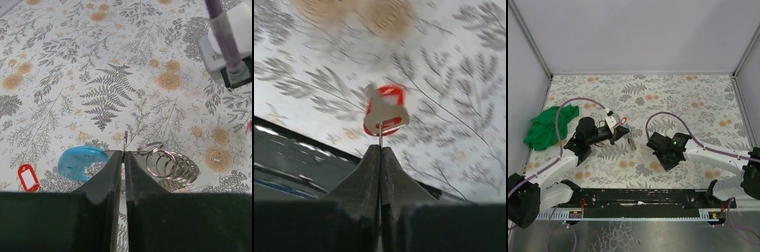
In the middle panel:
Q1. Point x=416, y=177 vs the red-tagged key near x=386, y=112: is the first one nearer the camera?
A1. Nope.

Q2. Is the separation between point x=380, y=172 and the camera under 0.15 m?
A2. Yep.

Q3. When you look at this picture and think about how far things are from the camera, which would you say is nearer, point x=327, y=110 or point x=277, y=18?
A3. point x=277, y=18

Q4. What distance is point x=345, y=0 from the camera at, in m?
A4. 0.167

